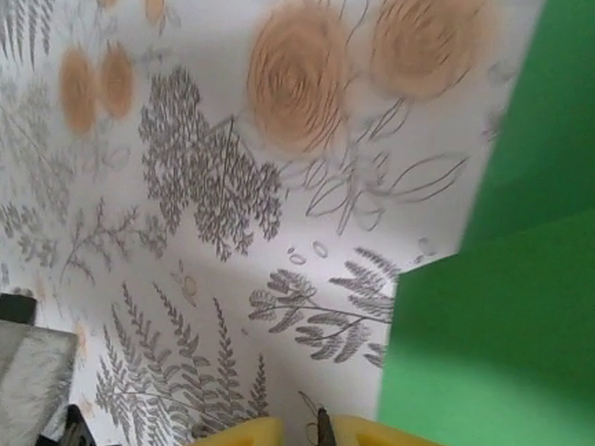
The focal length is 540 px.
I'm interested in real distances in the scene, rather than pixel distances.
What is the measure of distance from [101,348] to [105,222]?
71 mm

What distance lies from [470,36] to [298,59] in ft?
0.166

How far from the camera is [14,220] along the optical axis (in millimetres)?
351

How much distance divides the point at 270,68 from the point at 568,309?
0.328ft

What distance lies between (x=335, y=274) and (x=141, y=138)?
10.9 centimetres

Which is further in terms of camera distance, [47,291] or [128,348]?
[47,291]

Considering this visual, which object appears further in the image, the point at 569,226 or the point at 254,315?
the point at 254,315

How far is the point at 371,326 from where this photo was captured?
14.0 centimetres

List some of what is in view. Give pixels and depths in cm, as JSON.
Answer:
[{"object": "paper", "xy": [583, 320], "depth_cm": 9.9}]

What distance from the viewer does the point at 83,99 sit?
0.247 meters

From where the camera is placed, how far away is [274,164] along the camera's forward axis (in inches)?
6.23

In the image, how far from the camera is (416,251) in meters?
0.126

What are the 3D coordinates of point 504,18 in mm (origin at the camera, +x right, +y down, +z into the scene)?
(40, -40, 104)

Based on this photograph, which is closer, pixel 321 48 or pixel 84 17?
pixel 321 48

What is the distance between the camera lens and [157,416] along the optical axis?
0.781ft

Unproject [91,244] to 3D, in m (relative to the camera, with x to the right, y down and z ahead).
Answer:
(-0.101, 0.011, 0.264)

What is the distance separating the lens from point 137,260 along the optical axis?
231 millimetres

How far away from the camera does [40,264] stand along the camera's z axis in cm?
32.4
